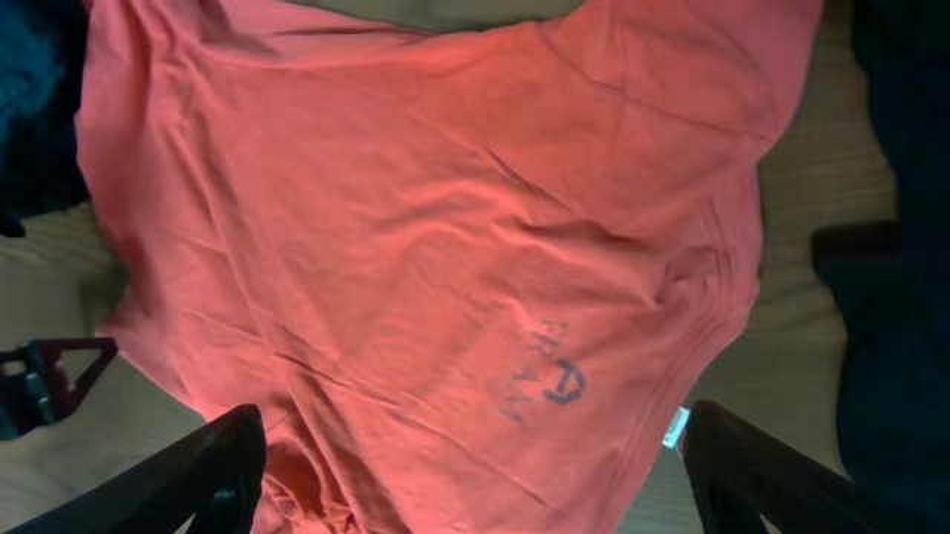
distance gripper fingertips→the fabric located at (431, 220)? Report lengths in cm. Just the number.
Answer: 31.8
